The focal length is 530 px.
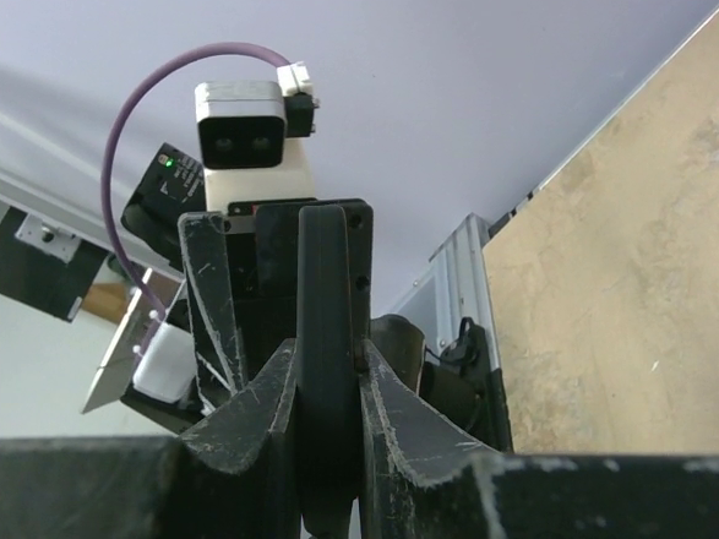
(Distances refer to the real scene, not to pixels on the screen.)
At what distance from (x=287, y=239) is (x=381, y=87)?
42.6cm

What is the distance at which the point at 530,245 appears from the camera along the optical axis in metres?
0.59

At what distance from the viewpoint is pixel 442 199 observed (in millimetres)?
733

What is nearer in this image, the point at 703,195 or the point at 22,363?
the point at 703,195

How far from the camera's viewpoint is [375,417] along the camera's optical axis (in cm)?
10.0

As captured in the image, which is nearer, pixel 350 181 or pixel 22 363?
pixel 350 181

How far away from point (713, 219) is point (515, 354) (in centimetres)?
20.6

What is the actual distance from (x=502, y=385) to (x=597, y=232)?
168 mm

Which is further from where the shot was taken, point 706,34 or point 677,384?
point 706,34

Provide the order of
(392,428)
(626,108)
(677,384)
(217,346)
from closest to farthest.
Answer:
1. (392,428)
2. (217,346)
3. (677,384)
4. (626,108)

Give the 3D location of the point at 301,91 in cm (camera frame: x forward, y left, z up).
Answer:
(25.6, 2.8, 8.5)

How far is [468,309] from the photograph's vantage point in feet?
2.09

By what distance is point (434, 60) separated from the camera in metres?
0.61

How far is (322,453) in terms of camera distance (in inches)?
4.21

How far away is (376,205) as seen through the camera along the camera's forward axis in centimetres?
76.1

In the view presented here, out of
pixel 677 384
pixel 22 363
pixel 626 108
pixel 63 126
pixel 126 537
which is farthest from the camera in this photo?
pixel 22 363

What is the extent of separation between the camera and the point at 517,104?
0.63 m

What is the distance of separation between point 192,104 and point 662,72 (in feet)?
1.80

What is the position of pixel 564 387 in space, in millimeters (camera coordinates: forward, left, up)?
(447, -170, -98)

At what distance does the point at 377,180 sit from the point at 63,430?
7.698 feet

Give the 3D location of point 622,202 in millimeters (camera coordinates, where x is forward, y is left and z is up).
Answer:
(489, -237, 60)

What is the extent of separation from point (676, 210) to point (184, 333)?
408mm

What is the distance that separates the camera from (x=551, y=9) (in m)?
0.56
